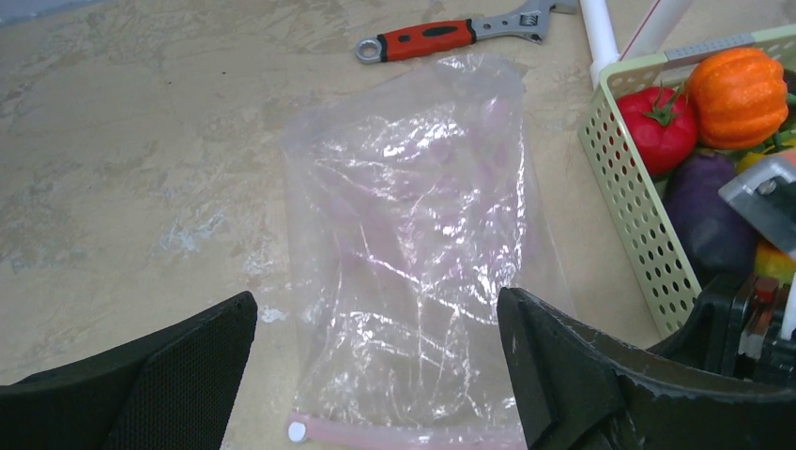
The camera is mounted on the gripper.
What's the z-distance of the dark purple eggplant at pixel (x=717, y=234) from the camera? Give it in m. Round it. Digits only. 0.31
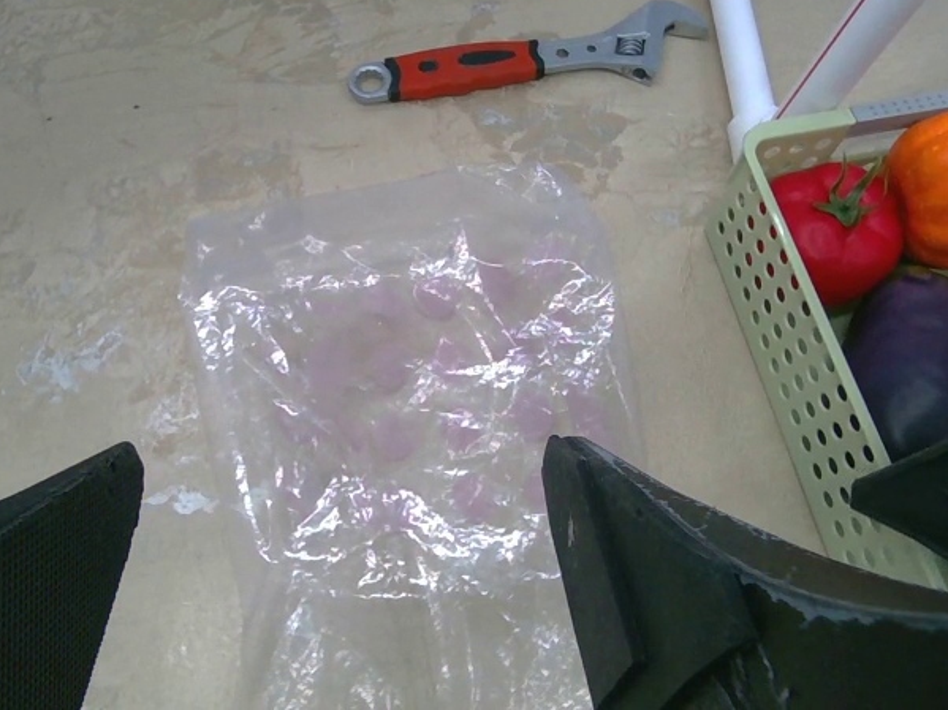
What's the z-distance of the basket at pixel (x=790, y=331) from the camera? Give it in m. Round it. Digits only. 0.35
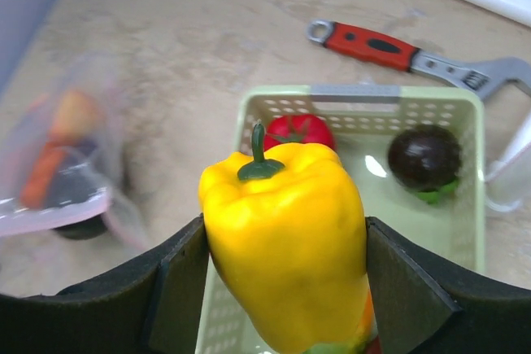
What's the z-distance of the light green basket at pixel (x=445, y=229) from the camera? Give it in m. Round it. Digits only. 0.33
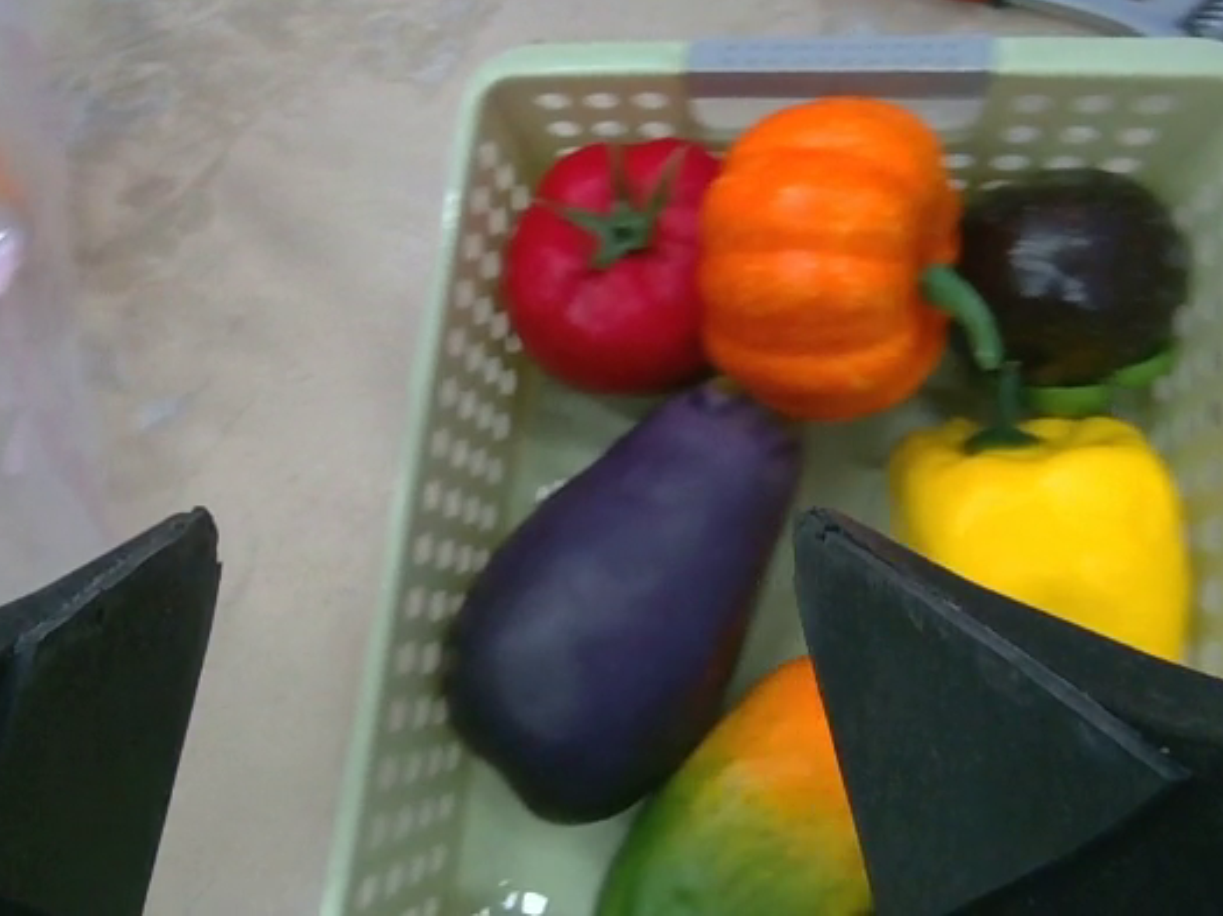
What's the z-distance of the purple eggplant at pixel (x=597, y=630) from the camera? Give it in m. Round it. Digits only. 0.26
